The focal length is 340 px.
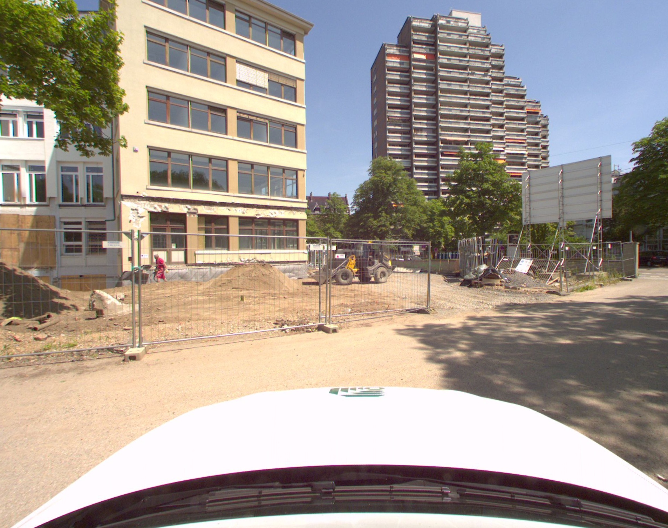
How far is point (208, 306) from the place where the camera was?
1126 centimetres

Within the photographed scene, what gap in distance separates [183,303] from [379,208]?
30614mm

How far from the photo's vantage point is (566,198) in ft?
65.8

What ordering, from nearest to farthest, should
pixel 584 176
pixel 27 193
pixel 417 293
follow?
pixel 417 293, pixel 584 176, pixel 27 193

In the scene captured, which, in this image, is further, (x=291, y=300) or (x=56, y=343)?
(x=291, y=300)

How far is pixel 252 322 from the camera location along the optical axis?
8247 millimetres

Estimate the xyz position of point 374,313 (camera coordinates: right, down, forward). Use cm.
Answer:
(111, 131, 915)

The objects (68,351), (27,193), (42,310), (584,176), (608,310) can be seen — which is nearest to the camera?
(68,351)

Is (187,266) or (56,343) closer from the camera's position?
(56,343)

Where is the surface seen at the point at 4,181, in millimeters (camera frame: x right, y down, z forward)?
(-25527, -6355, 27808)

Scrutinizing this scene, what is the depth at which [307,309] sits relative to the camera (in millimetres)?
10079

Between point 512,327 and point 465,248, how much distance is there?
13487mm

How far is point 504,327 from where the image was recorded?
7132 mm

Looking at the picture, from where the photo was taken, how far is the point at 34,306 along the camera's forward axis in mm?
10161

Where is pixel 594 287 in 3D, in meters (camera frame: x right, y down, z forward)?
(10.99, 0.97, 13.73)

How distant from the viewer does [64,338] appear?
23.1 feet

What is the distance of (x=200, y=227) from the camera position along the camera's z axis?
81.2ft

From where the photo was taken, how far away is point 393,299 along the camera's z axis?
1343 cm

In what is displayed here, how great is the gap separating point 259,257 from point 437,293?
16.3 m

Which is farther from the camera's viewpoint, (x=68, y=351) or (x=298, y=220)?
(x=298, y=220)

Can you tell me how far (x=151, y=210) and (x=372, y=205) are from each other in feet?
80.2

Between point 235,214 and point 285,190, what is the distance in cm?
727

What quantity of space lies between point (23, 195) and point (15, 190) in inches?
29.2
